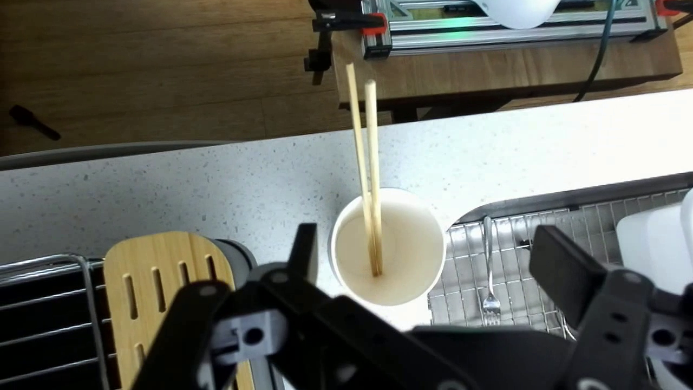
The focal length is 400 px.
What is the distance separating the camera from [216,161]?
40.3cm

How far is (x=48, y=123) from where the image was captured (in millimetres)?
1249

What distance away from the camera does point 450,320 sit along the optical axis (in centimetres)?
63.9

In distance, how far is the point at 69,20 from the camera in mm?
1298

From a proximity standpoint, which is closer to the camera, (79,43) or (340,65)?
(340,65)

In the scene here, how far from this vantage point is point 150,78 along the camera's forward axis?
4.281ft

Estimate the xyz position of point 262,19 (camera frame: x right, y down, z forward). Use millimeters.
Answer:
(-302, -613, 1380)

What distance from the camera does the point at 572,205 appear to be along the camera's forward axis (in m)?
0.689

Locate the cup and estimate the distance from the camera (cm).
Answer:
(408,246), 36.9 cm

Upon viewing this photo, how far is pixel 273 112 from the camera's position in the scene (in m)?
1.342

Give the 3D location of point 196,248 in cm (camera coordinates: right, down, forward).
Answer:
(-8.0, 2.8, 20.9)

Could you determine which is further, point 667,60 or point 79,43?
point 79,43

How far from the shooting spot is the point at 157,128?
50.67 inches

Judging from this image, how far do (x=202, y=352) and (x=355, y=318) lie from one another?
3.4 centimetres

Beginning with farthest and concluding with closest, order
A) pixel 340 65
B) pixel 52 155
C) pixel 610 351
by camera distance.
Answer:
pixel 340 65
pixel 52 155
pixel 610 351

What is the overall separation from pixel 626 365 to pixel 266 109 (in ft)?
4.422

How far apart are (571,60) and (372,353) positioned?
72.6cm

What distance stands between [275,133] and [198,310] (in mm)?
1275
